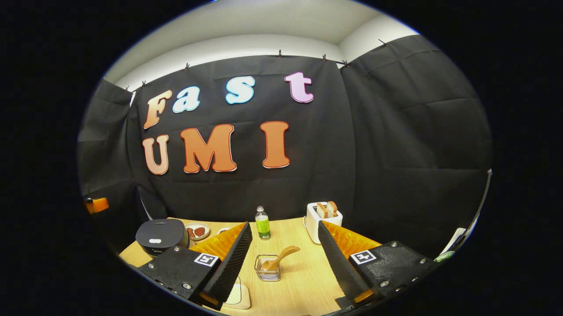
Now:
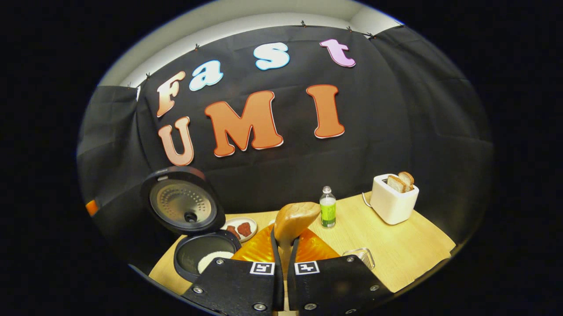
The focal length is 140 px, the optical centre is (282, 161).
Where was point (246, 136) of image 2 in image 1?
[208, 160]
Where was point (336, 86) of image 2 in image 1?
[287, 123]
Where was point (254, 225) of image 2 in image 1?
[207, 230]
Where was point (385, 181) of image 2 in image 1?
[315, 207]
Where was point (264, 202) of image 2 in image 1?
[220, 213]
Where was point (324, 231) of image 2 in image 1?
[260, 241]
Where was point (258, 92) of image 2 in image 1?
[222, 124]
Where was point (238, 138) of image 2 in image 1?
[202, 160]
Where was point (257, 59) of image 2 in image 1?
[227, 93]
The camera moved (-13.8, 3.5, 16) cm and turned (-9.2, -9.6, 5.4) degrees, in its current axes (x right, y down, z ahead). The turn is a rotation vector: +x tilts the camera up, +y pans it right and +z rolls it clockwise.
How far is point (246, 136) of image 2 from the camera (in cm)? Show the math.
Same point in image 1: (208, 160)
Lens distortion: too large to triangulate
Estimated depth ≈ 64.4 cm
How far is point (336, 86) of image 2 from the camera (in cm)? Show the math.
Same point in image 1: (287, 123)
Lens distortion: too large to triangulate
Estimated depth ≈ 57.4 cm
